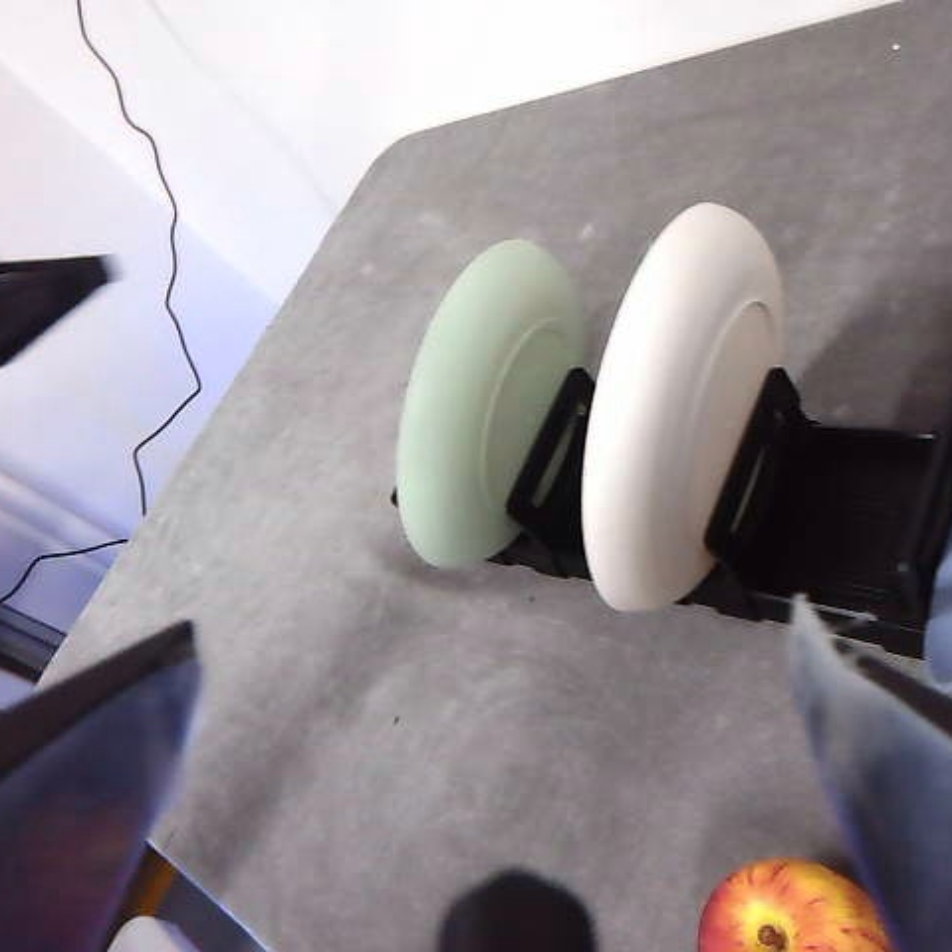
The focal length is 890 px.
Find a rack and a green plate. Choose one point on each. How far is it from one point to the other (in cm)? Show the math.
Rack: pixel (843, 516), depth ≈ 48.0 cm
Green plate: pixel (488, 399), depth ≈ 47.3 cm
Difference in the image plane ≈ 20.0 cm
Depth difference = 48.0 − 47.3 = 0.7 cm
Total distance = √(difference in the image plane² + depth difference²) = √(20.0² + 0.7²) = 20.0 cm
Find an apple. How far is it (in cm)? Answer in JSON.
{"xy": [788, 909], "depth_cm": 34.6}
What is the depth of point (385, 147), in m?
1.139
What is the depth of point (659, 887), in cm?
43.3
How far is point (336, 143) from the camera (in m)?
1.177
